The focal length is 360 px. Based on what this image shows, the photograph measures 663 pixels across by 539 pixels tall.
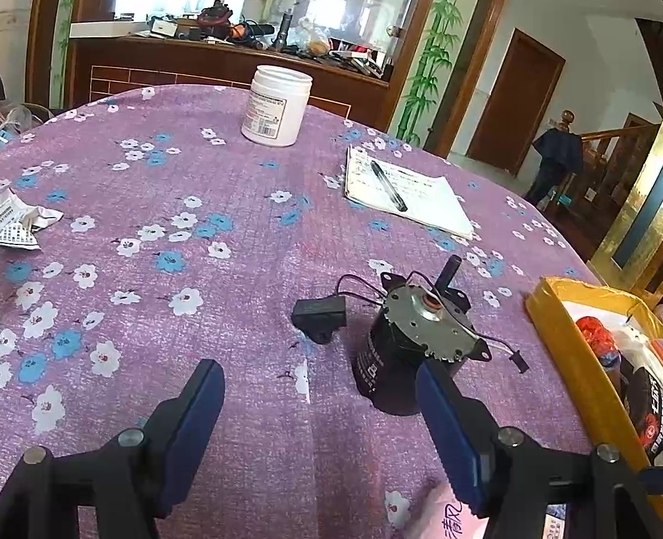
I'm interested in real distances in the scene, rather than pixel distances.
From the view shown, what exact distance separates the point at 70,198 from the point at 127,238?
9.4 cm

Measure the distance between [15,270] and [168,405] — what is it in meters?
0.205

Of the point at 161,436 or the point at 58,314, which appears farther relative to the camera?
the point at 58,314

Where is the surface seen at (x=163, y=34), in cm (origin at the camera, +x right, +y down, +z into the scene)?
(-57.2, -81.0, 93.4)

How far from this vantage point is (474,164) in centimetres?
438.6

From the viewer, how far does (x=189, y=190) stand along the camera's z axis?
33.0 cm

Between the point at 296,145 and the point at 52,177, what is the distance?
13.52 inches

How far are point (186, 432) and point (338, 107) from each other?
1.207 m

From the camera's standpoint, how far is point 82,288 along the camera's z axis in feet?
0.630

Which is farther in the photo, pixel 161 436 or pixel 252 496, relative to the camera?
pixel 252 496

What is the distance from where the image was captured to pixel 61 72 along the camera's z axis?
1041 mm

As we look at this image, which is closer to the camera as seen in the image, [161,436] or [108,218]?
[161,436]

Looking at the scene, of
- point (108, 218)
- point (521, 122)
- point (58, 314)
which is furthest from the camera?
point (521, 122)

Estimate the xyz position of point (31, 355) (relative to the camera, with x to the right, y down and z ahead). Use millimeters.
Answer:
(-167, 48, 143)

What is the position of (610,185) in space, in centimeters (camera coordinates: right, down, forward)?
(283.1, -84.1, 272.7)

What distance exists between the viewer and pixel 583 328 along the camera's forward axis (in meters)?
0.282

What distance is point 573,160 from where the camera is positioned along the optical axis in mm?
2511

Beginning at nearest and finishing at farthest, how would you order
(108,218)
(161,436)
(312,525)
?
(161,436), (312,525), (108,218)

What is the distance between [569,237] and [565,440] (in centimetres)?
305.7

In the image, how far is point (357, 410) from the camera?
0.190 metres

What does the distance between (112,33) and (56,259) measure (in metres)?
1.208

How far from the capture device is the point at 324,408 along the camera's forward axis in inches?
7.28

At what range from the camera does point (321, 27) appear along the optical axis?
1.079 meters
